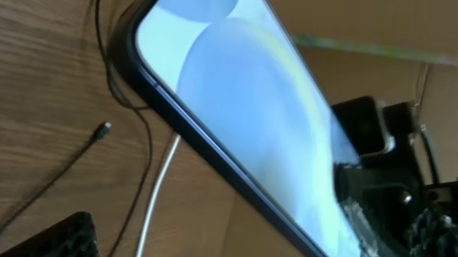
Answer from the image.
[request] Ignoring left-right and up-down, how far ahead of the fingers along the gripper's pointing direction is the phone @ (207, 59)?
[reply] 1.9 centimeters
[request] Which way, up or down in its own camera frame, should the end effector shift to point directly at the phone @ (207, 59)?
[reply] Up
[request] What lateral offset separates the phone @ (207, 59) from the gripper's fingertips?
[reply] Left by 1.0 centimeters
